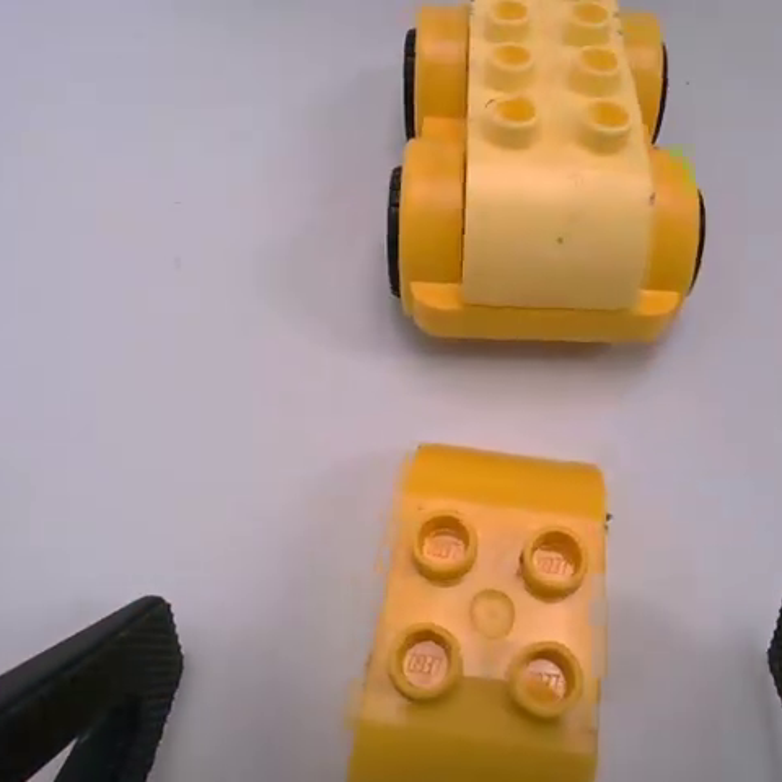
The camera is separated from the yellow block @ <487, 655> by 8.6 cm.
